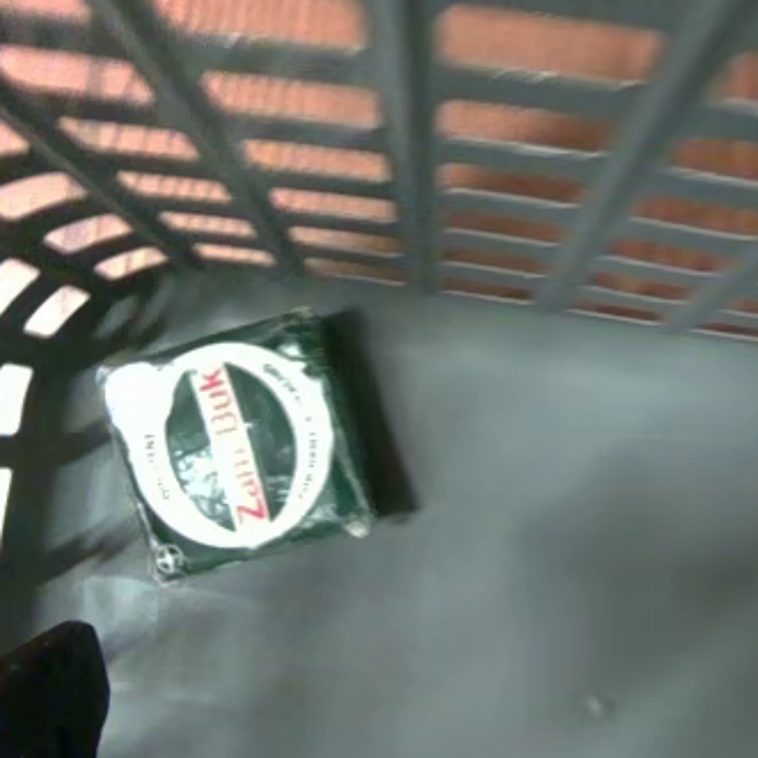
the green pack horizontal side vs hand: left
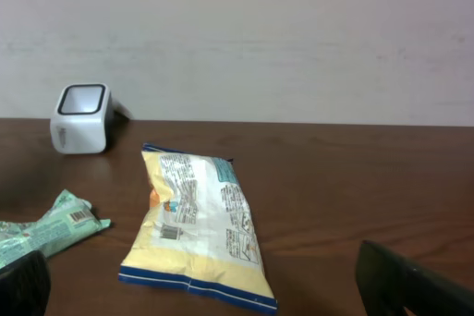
the barcode near [171, 232] horizontal side vs hand: left
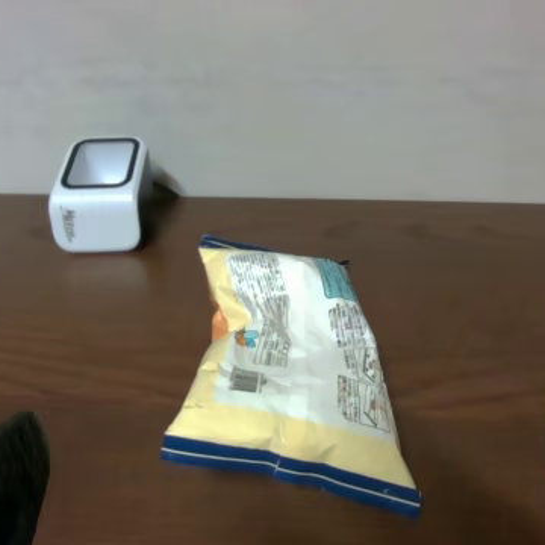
the barcode near [247, 380] horizontal side vs hand: left
